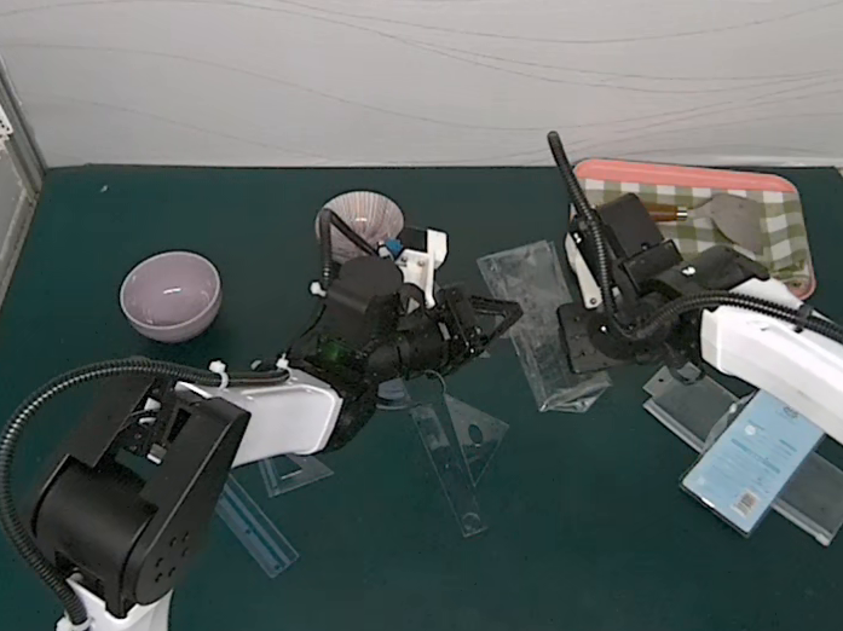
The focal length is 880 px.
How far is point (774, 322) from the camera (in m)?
0.589
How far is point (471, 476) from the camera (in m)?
0.954
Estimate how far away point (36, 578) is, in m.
0.516
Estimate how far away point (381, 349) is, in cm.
78.9
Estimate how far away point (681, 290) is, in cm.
63.3
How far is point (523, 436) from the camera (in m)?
0.985
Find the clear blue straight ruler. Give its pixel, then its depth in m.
(255, 533), 0.907 m
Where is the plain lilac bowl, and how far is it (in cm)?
(166, 295), 106.5 cm
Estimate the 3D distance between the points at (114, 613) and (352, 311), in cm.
30.3
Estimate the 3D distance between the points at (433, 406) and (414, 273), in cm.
19.8
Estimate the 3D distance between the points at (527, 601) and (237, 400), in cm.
47.0
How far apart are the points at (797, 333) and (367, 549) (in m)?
0.506
